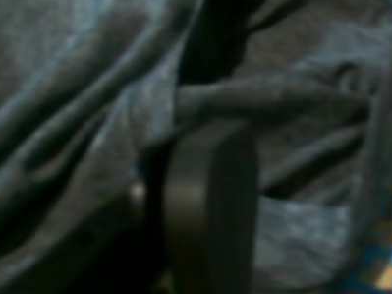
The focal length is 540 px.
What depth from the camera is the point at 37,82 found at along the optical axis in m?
0.243

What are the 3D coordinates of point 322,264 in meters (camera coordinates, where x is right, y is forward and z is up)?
(0.042, 0.177, -0.040)

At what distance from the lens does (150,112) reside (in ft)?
0.665

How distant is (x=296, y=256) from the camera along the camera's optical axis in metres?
0.177

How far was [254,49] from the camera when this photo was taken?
21.8 cm

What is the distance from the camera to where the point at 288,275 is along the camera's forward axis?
180 millimetres

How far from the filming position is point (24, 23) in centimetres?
26.9

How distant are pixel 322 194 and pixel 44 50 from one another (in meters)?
0.141

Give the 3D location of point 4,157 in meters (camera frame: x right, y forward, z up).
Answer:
(-0.071, 0.240, -0.005)

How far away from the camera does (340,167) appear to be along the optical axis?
18.7 cm

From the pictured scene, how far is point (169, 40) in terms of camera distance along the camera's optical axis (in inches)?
8.65

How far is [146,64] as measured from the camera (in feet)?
0.720

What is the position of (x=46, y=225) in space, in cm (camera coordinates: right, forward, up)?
(-5.4, 22.9, -3.1)
